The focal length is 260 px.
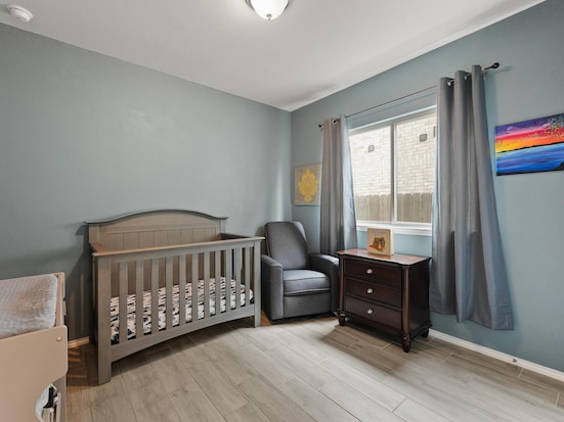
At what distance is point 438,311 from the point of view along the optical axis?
85.1 inches

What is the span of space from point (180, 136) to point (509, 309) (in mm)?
3107

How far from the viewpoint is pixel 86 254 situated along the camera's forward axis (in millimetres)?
2053

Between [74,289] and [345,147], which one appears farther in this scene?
[345,147]

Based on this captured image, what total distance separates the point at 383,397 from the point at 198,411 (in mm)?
1058

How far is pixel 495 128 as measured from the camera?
6.39 feet

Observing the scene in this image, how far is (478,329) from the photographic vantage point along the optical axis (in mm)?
2042

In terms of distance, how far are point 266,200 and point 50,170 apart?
216cm

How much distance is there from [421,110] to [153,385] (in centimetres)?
298

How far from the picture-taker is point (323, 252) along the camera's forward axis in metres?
3.03

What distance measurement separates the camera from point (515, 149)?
187 centimetres

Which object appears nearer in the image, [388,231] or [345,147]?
[388,231]

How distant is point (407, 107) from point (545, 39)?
0.89m

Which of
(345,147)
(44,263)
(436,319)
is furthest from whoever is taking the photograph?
(345,147)

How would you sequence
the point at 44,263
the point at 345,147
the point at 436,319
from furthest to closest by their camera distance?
1. the point at 345,147
2. the point at 436,319
3. the point at 44,263

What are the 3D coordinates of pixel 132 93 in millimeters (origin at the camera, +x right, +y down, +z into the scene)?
(-1390, -1092, 2282)

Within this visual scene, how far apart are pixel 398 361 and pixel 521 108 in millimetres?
1975

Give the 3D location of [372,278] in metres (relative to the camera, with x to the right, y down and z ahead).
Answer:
(0.76, 0.57, 2.22)

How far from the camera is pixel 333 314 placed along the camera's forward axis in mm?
2682

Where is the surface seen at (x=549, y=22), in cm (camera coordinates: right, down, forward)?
(173, -123, 174)

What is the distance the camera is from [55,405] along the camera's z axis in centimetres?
84

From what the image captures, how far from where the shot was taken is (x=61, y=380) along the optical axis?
0.86 metres

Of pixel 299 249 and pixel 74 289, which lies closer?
pixel 74 289
